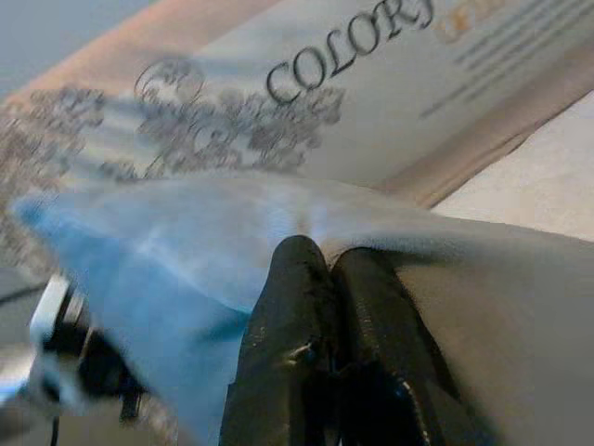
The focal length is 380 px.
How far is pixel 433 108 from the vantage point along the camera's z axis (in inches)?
21.77

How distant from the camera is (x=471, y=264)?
0.291 ft

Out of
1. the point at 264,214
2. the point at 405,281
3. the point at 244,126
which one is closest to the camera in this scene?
the point at 405,281

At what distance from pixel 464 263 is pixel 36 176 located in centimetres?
60.9

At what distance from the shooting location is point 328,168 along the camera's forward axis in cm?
53.2

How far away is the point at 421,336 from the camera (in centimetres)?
6.3

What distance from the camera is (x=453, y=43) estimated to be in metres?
0.56

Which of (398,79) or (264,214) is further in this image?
(398,79)

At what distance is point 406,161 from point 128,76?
0.42m

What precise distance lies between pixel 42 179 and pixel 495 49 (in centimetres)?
69.3

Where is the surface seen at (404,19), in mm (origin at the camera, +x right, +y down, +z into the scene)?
(155, -292, 546)

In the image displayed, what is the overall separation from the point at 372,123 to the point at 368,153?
44 mm

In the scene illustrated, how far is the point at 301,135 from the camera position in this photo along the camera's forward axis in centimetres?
52.9

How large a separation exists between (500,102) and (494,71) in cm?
4.8

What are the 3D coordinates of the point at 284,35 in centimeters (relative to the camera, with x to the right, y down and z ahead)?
(-1.9, -26.2, 53.4)

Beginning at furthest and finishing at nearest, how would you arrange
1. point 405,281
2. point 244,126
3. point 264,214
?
point 244,126 → point 264,214 → point 405,281

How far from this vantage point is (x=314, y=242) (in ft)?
0.30

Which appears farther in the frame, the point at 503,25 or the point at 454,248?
the point at 503,25

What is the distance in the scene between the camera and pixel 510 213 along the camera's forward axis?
50.7cm

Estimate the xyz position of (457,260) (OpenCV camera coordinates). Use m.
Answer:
(0.037, 0.009, 0.088)

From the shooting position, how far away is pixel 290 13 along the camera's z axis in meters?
0.54

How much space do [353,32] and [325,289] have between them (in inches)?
21.63
